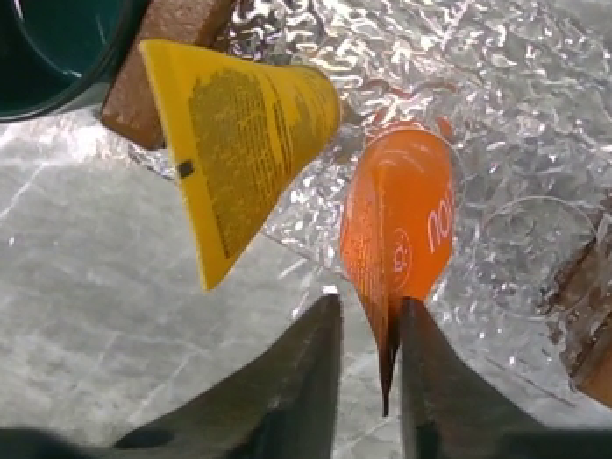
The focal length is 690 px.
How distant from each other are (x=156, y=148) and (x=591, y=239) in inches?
7.02

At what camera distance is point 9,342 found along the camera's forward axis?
334 mm

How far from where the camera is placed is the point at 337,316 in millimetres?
142

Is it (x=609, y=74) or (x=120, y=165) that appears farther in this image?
(x=120, y=165)

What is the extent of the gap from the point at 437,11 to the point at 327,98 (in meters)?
0.078

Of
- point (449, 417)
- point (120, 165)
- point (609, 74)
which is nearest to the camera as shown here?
point (449, 417)

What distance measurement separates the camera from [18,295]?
1.074ft

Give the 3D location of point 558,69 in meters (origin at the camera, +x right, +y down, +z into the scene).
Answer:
(0.101, -0.064, 0.265)

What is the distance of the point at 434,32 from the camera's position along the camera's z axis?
0.887 ft

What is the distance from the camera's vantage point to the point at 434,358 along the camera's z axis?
10.4 cm

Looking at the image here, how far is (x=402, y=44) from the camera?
27.3cm

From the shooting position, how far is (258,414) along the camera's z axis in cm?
8.5

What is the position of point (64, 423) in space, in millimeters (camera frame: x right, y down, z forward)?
(-113, 91, 339)

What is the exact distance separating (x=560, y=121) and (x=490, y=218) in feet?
0.160

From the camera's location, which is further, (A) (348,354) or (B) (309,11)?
(A) (348,354)

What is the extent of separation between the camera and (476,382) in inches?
3.71

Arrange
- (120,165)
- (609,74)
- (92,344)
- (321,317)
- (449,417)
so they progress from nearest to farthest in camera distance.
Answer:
(449,417)
(321,317)
(609,74)
(120,165)
(92,344)

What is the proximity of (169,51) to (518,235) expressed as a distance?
196mm

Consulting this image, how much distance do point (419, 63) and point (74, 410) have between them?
8.85 inches

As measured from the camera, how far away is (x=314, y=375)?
103 millimetres

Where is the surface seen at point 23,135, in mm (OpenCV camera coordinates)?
(-119, -40, 309)

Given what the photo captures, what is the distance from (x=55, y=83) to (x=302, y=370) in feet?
0.699

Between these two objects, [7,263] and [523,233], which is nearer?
[523,233]
